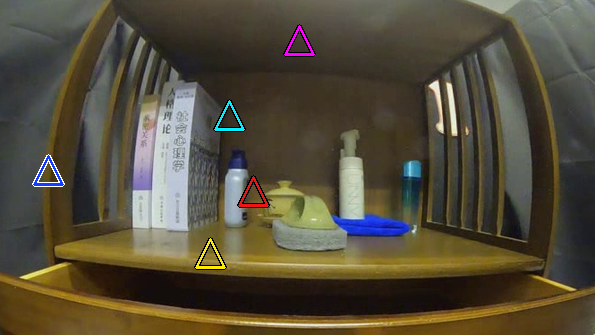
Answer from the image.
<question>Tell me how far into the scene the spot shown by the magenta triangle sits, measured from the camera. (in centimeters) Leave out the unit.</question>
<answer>47.2</answer>
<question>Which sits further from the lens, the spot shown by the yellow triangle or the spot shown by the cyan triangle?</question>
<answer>spot shown by the cyan triangle</answer>
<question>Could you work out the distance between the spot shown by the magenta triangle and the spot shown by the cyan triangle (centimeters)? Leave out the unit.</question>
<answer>23.1</answer>
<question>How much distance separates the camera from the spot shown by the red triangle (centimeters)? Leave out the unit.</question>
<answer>57.2</answer>
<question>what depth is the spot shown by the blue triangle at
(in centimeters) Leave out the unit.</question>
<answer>22.0</answer>
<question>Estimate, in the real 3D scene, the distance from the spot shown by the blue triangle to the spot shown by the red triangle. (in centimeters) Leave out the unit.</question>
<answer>39.4</answer>
